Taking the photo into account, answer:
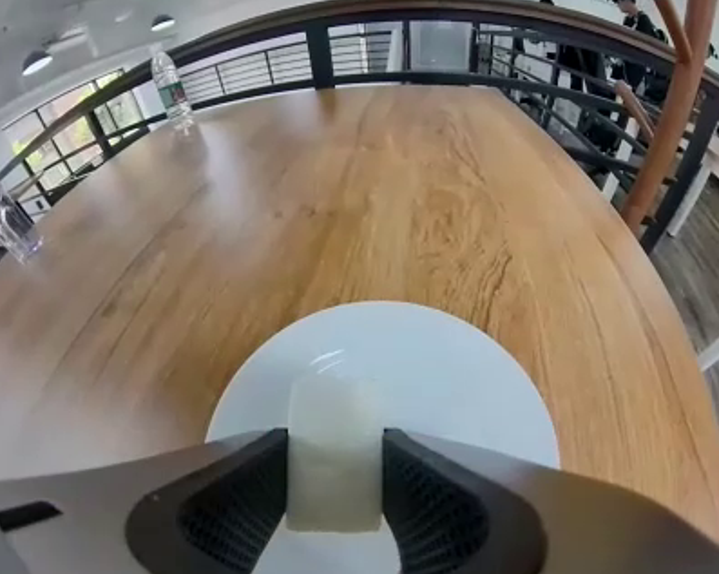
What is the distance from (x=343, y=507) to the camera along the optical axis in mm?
85

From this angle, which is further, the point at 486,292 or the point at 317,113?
the point at 317,113

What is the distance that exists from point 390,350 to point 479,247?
0.11 m

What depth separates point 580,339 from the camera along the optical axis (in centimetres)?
13.6

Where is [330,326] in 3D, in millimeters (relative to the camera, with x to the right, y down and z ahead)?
(-15, 21, 143)

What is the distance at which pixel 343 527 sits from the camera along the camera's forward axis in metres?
0.08

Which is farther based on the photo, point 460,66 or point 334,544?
point 460,66

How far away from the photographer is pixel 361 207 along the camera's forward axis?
23.2 centimetres

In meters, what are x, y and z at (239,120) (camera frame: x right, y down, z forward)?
(-0.251, -0.364, 0.511)

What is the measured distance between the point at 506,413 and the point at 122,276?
308 millimetres

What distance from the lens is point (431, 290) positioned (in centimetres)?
16.8

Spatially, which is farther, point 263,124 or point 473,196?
point 263,124

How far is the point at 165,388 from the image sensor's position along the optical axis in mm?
131

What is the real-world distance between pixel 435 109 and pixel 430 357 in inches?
18.32

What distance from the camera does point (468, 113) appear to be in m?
0.41

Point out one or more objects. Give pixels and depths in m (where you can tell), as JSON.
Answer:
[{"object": "wooden worktop", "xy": [354, 191], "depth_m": 0.253}, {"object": "water bottle", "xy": [171, 84]}, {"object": "white plate", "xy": [469, 388], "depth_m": 0.119}, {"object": "food", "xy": [335, 449], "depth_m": 0.089}]

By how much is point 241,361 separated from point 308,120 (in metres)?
0.44

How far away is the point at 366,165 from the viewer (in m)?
0.29
